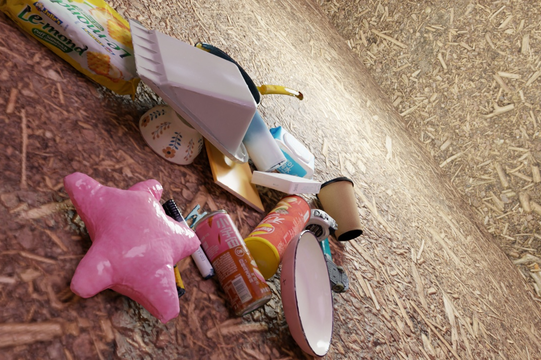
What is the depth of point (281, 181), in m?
0.91
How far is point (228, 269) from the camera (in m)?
0.63
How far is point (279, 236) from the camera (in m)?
0.75
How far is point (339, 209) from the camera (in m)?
1.00
